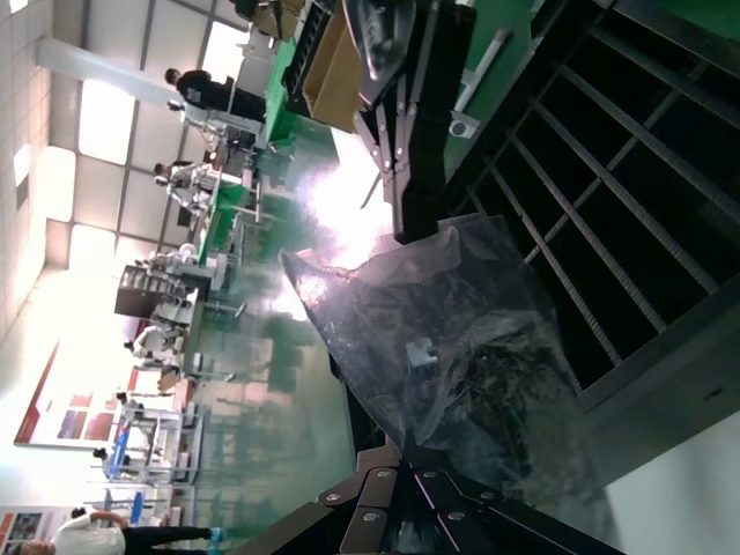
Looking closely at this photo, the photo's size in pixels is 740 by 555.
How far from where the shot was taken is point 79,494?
262.34 inches

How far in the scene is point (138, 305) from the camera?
7857 millimetres

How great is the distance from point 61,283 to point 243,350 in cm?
471.0

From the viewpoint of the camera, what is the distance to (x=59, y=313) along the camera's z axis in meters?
7.880

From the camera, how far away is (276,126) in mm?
2800

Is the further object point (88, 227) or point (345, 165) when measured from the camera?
point (88, 227)

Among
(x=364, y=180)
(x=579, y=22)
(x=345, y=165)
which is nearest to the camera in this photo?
(x=579, y=22)

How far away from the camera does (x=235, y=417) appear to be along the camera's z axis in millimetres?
5281

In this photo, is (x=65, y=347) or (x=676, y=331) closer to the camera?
(x=676, y=331)

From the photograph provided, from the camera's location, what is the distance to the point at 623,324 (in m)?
0.348

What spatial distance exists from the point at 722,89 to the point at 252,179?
22.542 ft

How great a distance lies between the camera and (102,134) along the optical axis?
7219 mm

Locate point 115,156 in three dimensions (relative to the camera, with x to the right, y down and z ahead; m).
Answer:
(-4.189, -1.966, 7.456)

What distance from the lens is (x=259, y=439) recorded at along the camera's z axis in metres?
4.256

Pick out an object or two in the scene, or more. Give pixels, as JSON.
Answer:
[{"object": "card", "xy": [420, 352]}]

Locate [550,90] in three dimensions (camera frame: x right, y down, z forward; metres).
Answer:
(0.187, -0.189, 0.462)

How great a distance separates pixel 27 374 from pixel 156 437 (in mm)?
2510

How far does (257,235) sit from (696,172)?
20.300 feet
